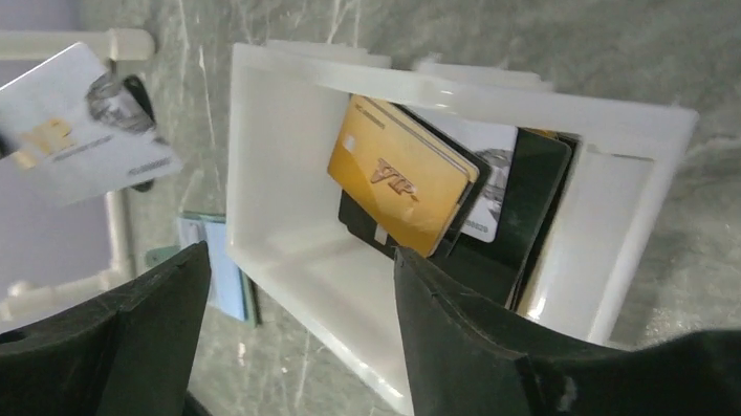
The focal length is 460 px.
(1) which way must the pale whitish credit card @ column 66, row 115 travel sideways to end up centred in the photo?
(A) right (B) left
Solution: A
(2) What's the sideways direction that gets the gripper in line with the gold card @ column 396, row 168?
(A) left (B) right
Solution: B
